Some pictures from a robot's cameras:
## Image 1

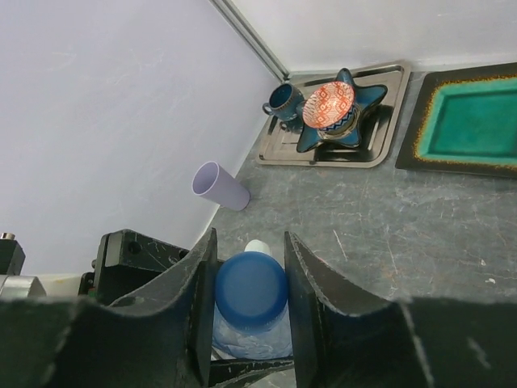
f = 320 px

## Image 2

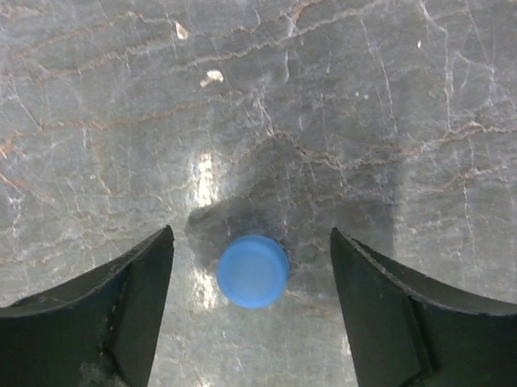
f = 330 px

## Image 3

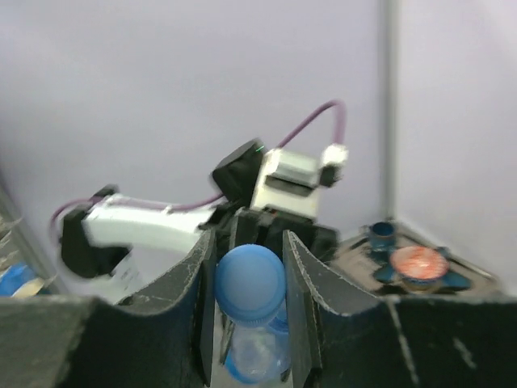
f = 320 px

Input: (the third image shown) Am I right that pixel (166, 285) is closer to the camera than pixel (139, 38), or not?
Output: yes
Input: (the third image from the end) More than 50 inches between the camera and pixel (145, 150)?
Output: no
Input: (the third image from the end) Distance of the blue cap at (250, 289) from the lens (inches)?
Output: 4.7 inches
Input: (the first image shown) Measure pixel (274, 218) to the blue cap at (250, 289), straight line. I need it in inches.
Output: 23.4 inches
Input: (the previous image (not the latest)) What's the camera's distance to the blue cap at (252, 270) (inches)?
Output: 6.1 inches
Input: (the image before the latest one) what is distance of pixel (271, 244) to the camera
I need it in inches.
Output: 6.0 inches
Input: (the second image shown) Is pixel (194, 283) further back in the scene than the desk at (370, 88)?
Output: yes
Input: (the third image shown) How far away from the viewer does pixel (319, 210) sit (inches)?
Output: 39.5 inches
